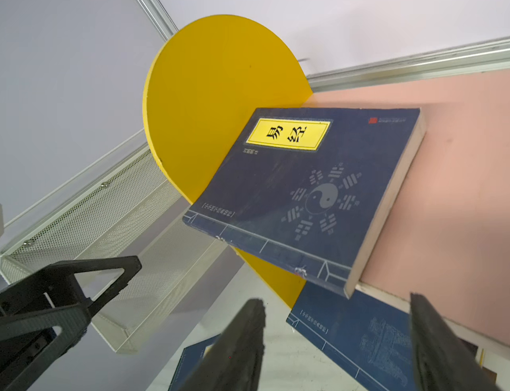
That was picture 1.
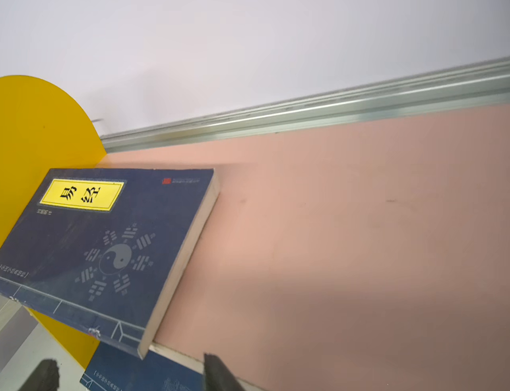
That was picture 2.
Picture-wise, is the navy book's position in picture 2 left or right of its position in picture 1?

left

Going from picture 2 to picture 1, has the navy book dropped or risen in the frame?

risen

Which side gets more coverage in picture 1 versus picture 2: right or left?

left

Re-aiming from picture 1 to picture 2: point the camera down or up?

up

